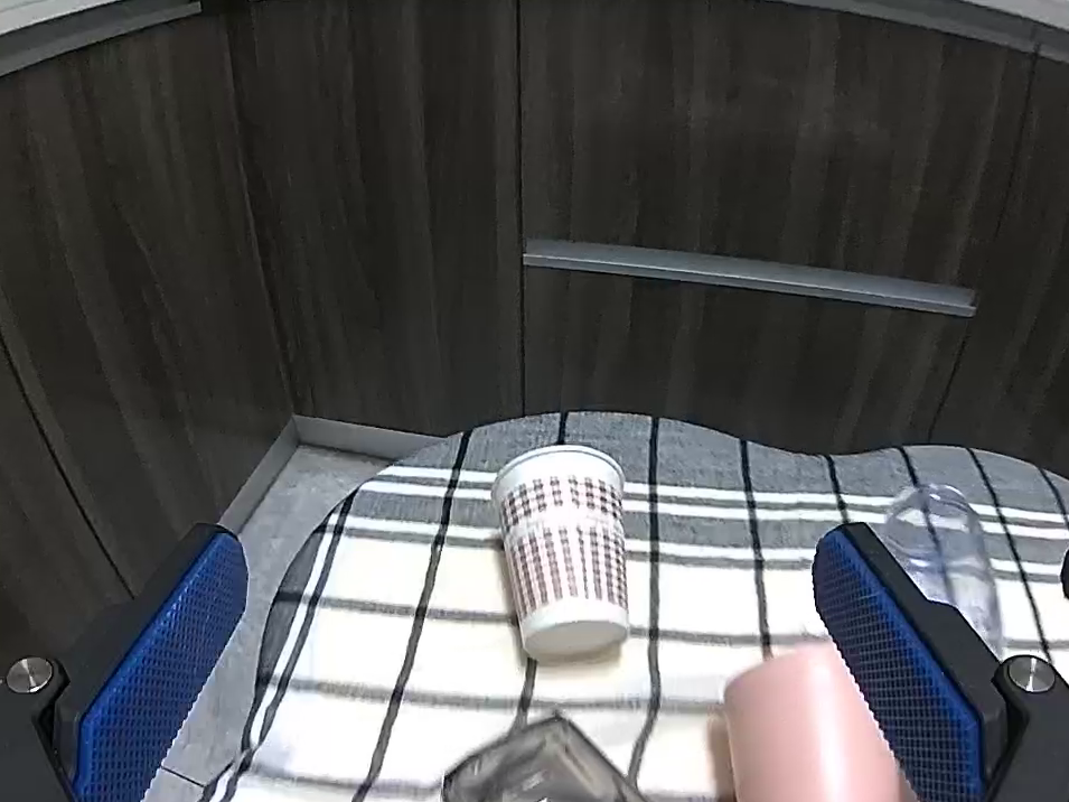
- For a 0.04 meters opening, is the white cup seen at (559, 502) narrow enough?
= no
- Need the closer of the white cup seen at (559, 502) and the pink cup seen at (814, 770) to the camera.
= pink cup
